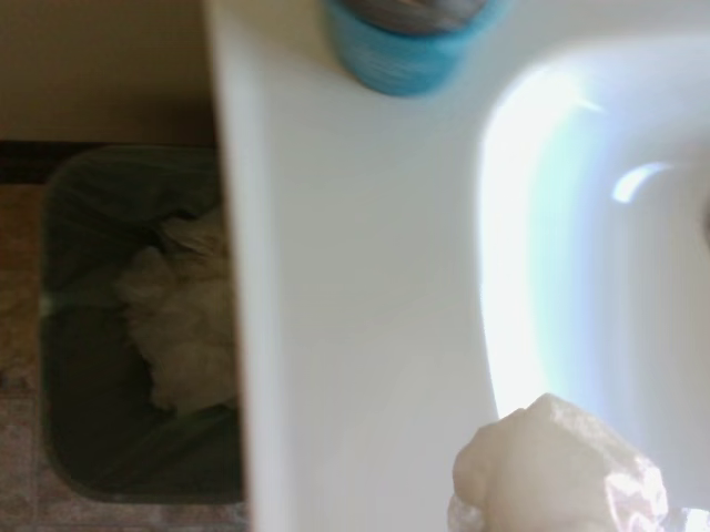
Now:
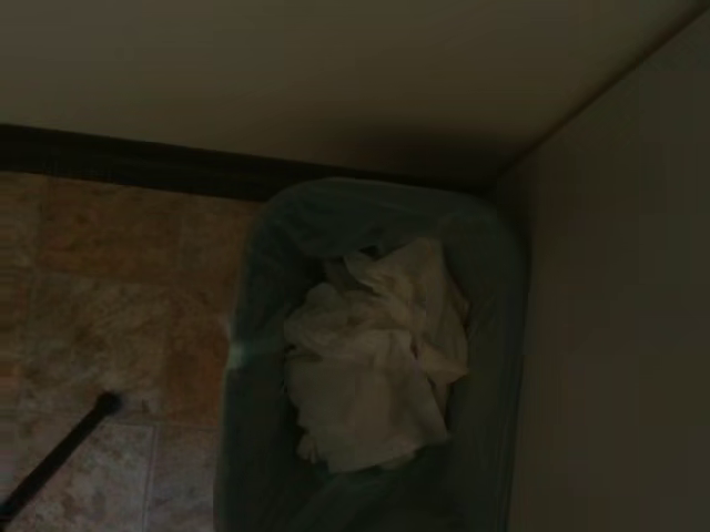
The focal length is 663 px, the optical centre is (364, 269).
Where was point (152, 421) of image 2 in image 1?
[30, 398]
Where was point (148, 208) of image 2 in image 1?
[5, 202]
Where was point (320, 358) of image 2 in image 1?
[155, 315]
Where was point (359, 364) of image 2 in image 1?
[192, 316]
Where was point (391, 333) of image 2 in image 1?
[212, 285]
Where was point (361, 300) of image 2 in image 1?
[187, 260]
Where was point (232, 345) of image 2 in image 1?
[41, 296]
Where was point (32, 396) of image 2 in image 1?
out of view
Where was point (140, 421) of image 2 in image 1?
[19, 399]
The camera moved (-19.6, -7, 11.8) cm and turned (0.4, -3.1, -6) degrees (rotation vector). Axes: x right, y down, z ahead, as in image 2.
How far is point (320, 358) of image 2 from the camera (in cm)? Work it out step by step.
Match in image 1: (155, 315)
Lens distortion: small
Corrected for the turn = (155, 315) rotated by (-0.4, 3.1, 6) degrees = (190, 299)
Shift in x = 190 - 320 = -130 px
Pixels from centre = 190 - 364 = -174 px
Depth = (focal length · move right - pixels from centre · move ahead) / shift = (663 · (-19.6) - (-174) · 11.8) / (-130) = (-12994.8 - (-2053.2)) / (-130) = -10941.6 / (-130) = 84.2 cm
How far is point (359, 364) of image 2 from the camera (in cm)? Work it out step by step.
Match in image 1: (192, 316)
Lens distortion: small
Corrected for the turn = (192, 316) rotated by (-0.4, 3.1, 6) degrees = (226, 304)
Shift in x = 226 - 359 = -133 px
Pixels from centre = 226 - 364 = -138 px
Depth = (focal length · move right - pixels from centre · move ahead) / shift = (663 · (-19.6) - (-138) · 11.8) / (-133) = (-12994.8 - (-1628.4)) / (-133) = -11366.4 / (-133) = 85.5 cm
